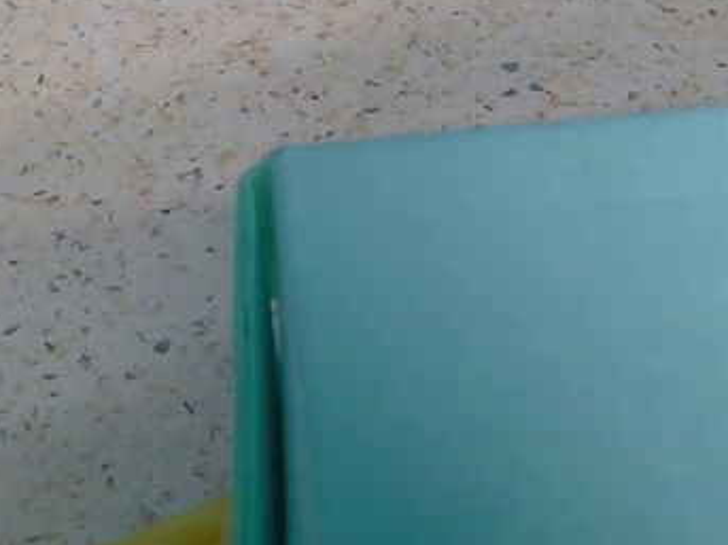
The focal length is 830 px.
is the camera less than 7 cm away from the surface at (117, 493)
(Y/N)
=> N
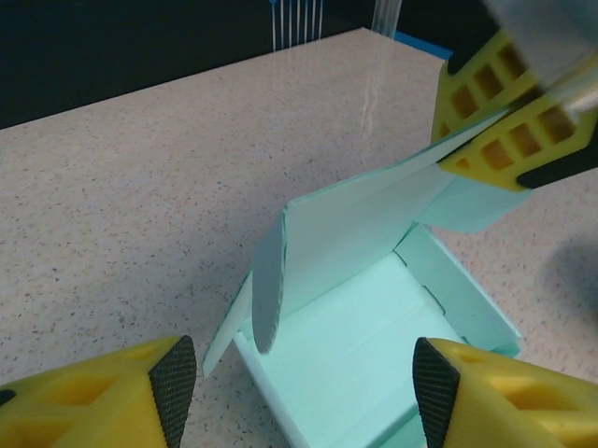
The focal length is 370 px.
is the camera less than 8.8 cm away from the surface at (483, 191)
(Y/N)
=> N
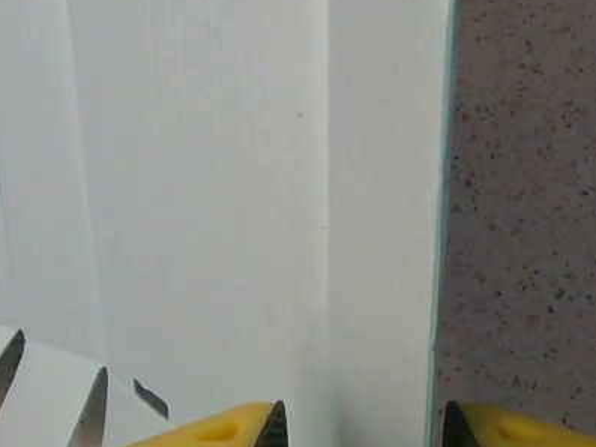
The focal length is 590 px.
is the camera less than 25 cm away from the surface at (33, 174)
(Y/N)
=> Y
